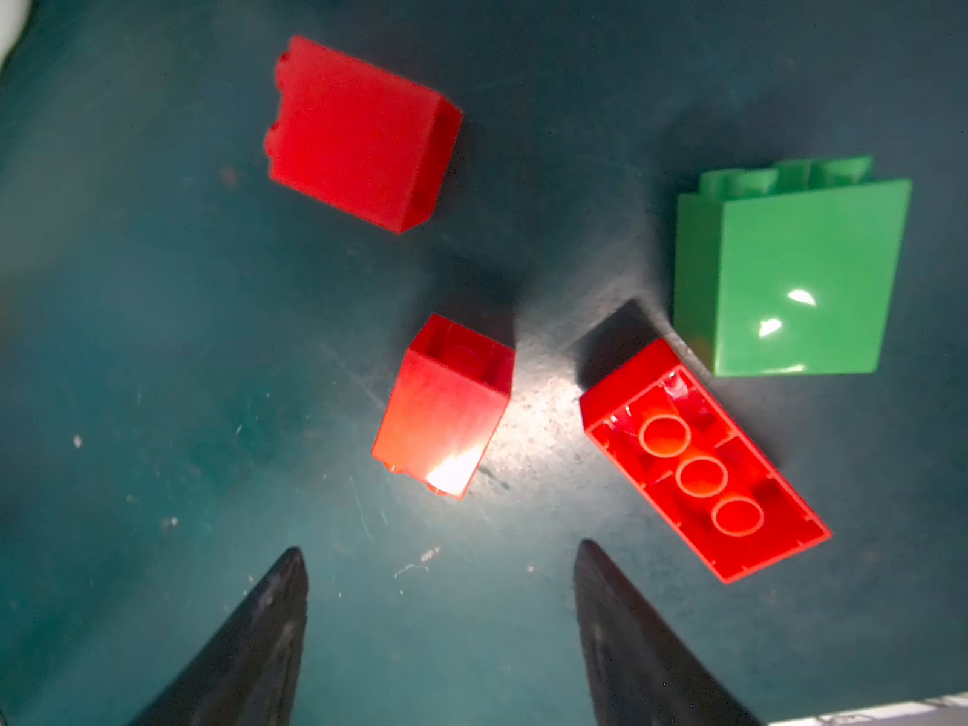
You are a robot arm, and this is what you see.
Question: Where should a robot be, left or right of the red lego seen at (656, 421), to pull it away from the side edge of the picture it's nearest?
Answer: left

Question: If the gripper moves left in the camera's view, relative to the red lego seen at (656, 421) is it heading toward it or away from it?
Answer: away from it

